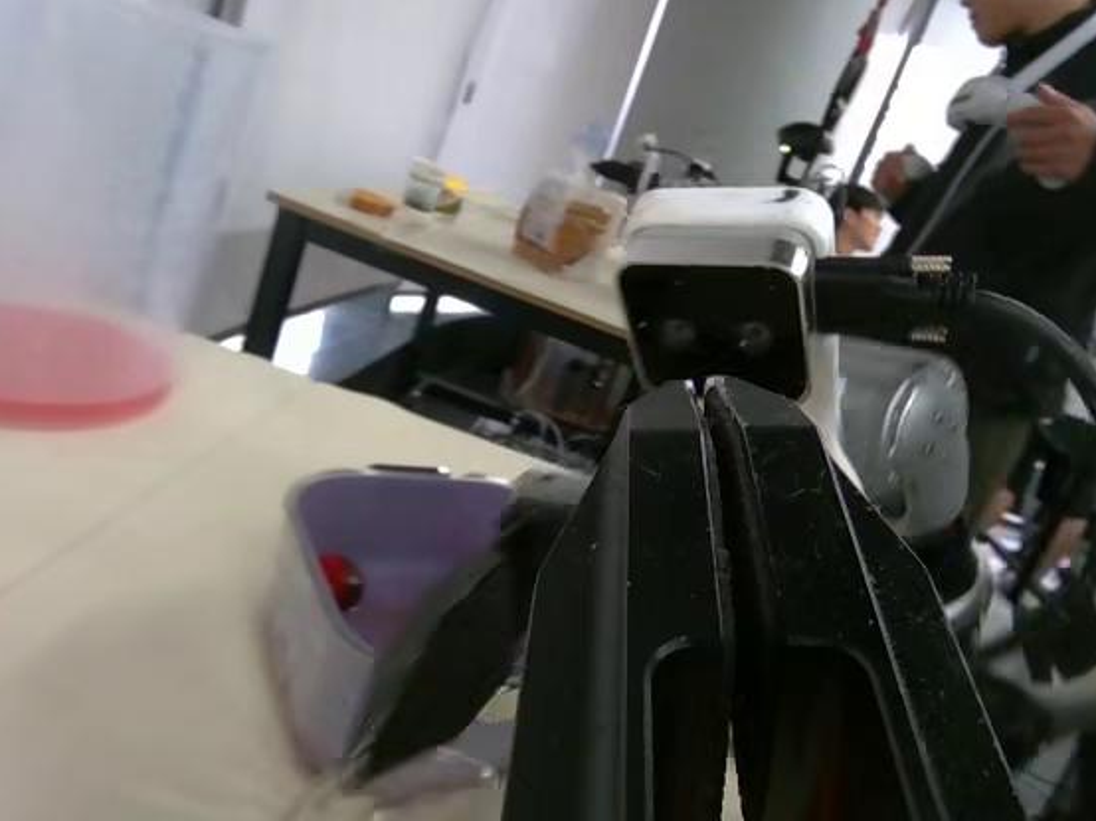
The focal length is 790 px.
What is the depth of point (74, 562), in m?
0.38
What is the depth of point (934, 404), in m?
0.30
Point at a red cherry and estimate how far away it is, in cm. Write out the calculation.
Position in the image: (353, 594)
Opposite edges: (331, 555), (356, 604)
Span in the image = √((356 − 331)² + (604 − 555)²) = 55 px
Real span ≈ 2.8 cm
Depth = focal length × real span ÷ span in the image = 790 × 2.8 ÷ 55 = 40.2 cm
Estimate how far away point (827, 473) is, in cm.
7.0
